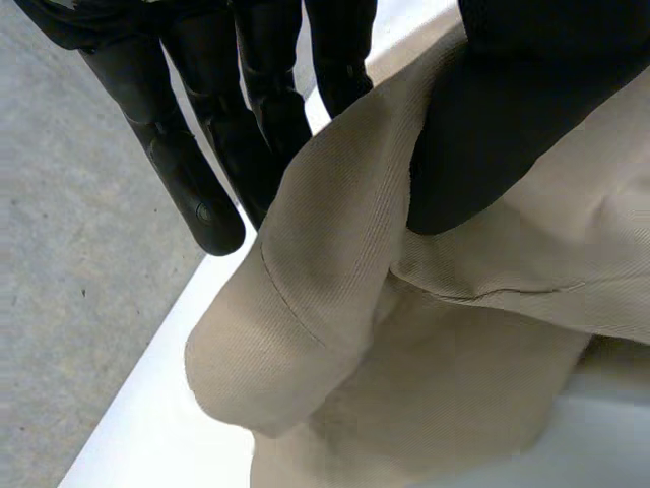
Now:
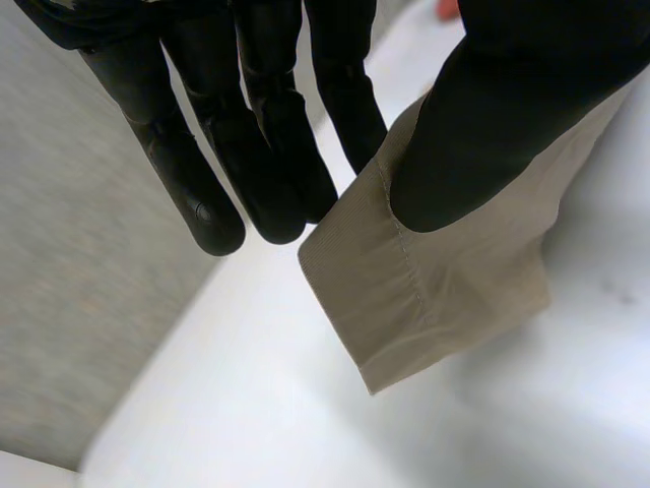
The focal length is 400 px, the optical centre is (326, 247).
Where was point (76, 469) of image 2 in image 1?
out of view
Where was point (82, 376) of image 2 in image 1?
out of view
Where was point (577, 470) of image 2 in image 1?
out of view
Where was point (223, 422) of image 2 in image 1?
out of view
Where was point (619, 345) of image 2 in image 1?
out of view
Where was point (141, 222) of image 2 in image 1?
[63, 215]
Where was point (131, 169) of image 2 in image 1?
[41, 134]
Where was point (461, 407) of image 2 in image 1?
out of view
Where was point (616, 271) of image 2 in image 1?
out of view
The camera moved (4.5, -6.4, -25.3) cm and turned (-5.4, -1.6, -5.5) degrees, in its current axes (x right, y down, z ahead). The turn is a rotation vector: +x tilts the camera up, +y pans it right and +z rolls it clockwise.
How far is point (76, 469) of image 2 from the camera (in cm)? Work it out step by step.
In image 1: out of view, so can't triangulate
Depth by eye ~ 69.7 cm
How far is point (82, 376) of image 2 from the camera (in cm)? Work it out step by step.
In image 1: out of view, so can't triangulate
Depth by eye ~ 69.5 cm
